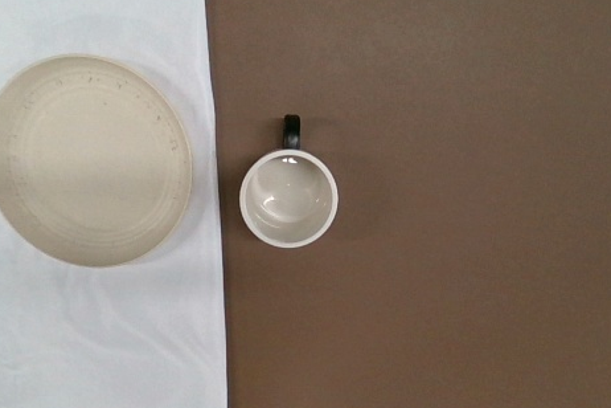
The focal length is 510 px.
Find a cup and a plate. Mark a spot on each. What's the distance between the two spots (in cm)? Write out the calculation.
Cup: at (290, 192), depth ~ 56.8 cm
Plate: at (87, 158), depth ~ 55.9 cm
Difference in the image plane ~ 22.5 cm
Depth difference = 56.8 - 55.9 = 0.9 cm
Total distance = sqrt(difference in the image plane**2 + depth difference**2) = sqrt(22.5**2 + 0.9**2) = 22.5 cm
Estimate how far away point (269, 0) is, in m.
0.516
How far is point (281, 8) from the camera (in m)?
0.518
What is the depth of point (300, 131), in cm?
54.0
